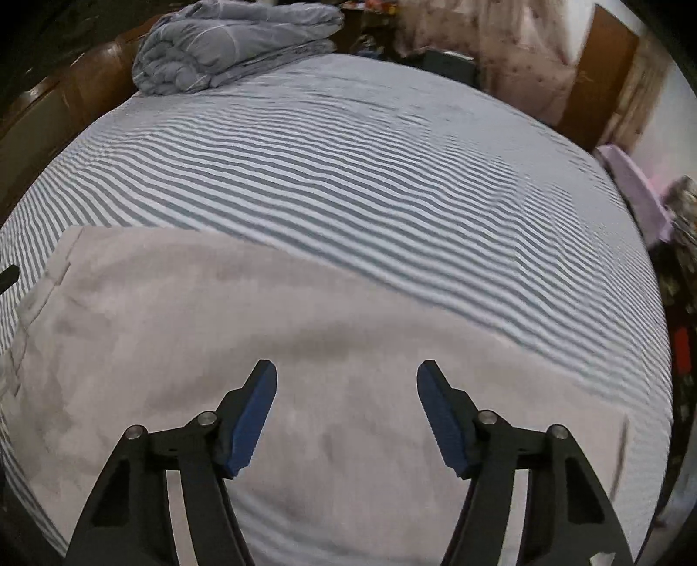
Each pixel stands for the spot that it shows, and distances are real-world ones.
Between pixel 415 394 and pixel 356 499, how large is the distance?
10.4 centimetres

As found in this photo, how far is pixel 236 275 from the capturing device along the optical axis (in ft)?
0.842

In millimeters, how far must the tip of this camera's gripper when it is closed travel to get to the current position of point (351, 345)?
103

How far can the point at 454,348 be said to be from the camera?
23.7 cm

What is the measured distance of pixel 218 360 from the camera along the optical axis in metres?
0.214

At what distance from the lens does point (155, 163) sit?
0.356 meters

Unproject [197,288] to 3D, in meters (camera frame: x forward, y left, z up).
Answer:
(0.246, 0.152, 0.005)

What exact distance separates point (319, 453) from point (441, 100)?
2.746 feet

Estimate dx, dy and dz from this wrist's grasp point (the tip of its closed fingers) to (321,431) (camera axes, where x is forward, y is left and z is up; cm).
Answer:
(6.5, 2.1, -7.5)

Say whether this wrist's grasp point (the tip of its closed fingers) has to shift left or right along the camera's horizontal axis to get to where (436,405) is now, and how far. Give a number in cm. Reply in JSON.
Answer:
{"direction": "right", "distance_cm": 3.4}

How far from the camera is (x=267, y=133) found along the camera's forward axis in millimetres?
399

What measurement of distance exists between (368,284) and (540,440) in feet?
0.703

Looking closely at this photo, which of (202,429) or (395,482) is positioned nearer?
(202,429)

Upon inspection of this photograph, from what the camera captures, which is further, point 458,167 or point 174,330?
point 458,167

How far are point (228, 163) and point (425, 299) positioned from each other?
0.344m

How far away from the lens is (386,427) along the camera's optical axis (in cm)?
19.9

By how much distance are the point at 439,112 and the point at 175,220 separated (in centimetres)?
61.7

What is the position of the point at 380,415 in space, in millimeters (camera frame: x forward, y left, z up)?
(205, -29, -101)

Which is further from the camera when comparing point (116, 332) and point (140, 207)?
point (140, 207)

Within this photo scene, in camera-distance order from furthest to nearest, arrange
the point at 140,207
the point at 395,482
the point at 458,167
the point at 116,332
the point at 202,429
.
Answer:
the point at 458,167, the point at 140,207, the point at 116,332, the point at 395,482, the point at 202,429

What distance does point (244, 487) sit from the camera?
16.3cm

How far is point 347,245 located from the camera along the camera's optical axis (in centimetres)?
28.5

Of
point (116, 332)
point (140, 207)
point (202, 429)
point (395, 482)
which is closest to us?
point (202, 429)

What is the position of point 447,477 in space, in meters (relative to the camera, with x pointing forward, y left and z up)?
(0.178, -0.088, -0.159)

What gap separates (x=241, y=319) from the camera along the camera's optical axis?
0.770ft

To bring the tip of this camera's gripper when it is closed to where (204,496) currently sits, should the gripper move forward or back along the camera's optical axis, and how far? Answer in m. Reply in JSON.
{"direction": "back", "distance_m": 0.084}

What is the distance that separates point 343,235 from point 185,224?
20.0 cm
